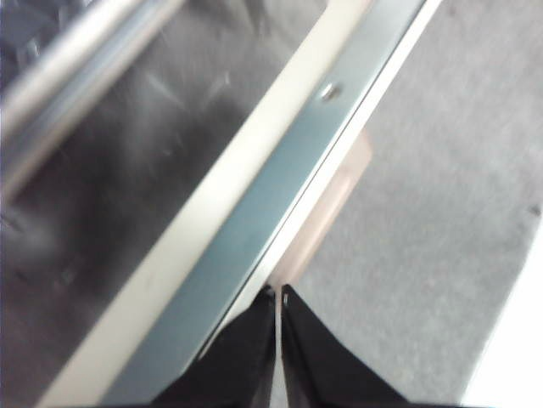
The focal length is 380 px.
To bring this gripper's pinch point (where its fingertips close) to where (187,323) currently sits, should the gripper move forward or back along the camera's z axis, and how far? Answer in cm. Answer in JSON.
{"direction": "back", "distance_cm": 2.4}

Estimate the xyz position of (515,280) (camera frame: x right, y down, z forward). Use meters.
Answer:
(0.160, 0.051, 0.260)

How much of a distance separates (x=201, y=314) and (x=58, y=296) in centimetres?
16.2

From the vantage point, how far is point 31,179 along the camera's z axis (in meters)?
0.231

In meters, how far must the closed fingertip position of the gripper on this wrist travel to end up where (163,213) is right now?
0.136

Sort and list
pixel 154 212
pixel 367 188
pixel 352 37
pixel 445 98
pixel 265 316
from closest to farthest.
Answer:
pixel 265 316 → pixel 352 37 → pixel 154 212 → pixel 367 188 → pixel 445 98

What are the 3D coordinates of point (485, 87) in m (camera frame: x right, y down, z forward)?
(0.155, -0.087, 0.289)

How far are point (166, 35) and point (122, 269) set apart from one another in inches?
6.19

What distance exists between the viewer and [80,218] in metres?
0.230

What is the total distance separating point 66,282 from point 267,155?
0.173 meters

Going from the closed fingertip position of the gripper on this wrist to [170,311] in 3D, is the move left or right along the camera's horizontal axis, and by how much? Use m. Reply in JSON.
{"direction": "left", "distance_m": 0.029}

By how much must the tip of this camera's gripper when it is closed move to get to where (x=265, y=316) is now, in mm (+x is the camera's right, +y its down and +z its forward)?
(-4, -1, -25)

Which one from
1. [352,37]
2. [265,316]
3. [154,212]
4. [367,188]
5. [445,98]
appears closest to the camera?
[265,316]

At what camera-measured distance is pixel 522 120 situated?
0.943ft

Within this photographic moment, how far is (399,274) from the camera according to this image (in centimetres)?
25.0

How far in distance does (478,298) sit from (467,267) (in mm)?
21

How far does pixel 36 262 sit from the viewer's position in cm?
22.2

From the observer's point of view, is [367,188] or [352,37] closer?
[352,37]

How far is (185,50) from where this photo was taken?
263 mm

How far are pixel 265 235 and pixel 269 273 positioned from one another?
12mm

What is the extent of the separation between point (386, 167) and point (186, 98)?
0.469 ft

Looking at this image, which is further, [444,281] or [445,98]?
[445,98]

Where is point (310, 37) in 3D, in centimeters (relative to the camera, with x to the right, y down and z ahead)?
(1.0, -5.2, 12.1)

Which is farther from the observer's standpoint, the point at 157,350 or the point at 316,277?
the point at 316,277

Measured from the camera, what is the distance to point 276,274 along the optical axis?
0.135 metres

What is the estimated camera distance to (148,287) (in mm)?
106

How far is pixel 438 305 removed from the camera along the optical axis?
25.0 cm
